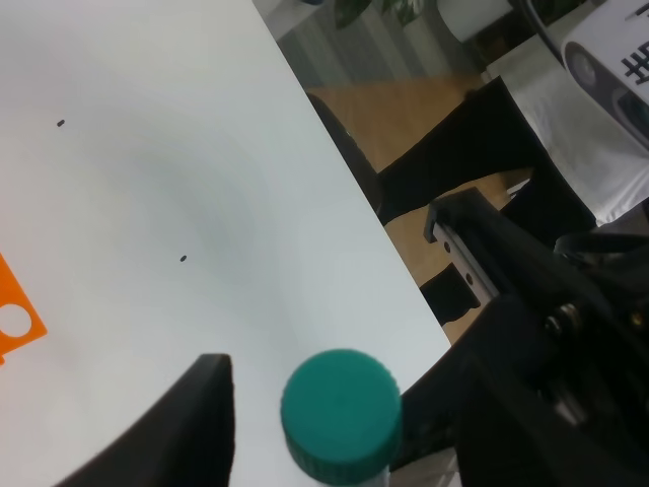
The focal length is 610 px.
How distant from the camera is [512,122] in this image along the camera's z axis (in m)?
1.219

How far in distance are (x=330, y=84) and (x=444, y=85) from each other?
1.304m

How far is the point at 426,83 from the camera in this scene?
3.299 m

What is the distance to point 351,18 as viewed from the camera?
61.74 inches

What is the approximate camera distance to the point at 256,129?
1.975 feet

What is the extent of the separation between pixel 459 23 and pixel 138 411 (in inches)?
150.31

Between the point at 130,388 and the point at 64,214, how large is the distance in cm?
11.8

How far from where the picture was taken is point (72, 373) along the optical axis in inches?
13.89

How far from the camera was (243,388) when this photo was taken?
446 millimetres

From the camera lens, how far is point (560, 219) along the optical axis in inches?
50.57

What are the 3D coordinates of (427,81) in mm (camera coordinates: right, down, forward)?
(525, -893, 3330)

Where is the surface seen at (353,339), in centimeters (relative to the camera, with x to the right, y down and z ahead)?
(2.2, 8.6, 57.3)

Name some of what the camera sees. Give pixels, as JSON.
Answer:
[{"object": "cap", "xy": [341, 410]}]

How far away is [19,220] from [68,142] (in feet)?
0.252

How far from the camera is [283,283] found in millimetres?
530

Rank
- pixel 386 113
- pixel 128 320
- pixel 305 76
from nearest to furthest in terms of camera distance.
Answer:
pixel 128 320, pixel 305 76, pixel 386 113

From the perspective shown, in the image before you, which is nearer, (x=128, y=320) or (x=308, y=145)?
(x=128, y=320)
